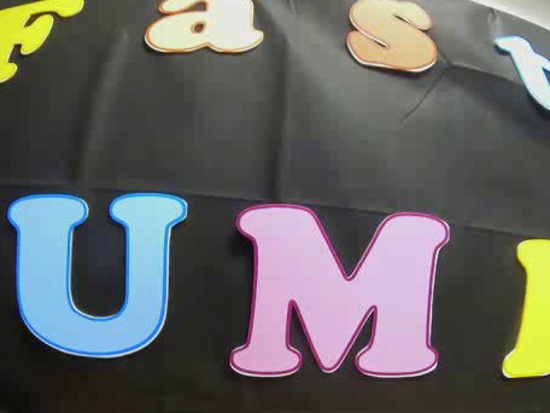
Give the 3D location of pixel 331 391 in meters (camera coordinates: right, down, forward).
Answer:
(0.102, 0.349, 0.577)

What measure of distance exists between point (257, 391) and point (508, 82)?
0.978 meters

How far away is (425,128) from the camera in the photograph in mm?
727

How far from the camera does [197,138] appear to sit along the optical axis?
26.61 inches

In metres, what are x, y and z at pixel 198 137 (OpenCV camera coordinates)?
(-0.134, -0.145, 0.677)

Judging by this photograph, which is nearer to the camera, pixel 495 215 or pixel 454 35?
pixel 495 215

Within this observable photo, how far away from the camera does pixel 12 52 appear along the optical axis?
69.4cm

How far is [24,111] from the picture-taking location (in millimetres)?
659

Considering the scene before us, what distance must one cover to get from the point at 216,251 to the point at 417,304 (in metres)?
0.359

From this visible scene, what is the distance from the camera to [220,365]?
58.0 centimetres

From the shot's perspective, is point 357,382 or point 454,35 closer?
point 357,382

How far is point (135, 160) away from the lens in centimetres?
65.5

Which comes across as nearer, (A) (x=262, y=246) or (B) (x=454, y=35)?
(A) (x=262, y=246)

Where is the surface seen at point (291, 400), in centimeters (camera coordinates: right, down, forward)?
(3.3, 36.6, 57.2)

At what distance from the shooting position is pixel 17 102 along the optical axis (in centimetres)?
66.3

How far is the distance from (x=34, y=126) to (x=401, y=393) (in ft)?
2.963

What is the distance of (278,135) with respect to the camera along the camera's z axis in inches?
27.18

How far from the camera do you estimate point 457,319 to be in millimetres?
610

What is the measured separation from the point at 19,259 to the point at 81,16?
25.37 inches

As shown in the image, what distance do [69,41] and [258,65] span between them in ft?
1.410

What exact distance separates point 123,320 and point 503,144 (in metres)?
0.855
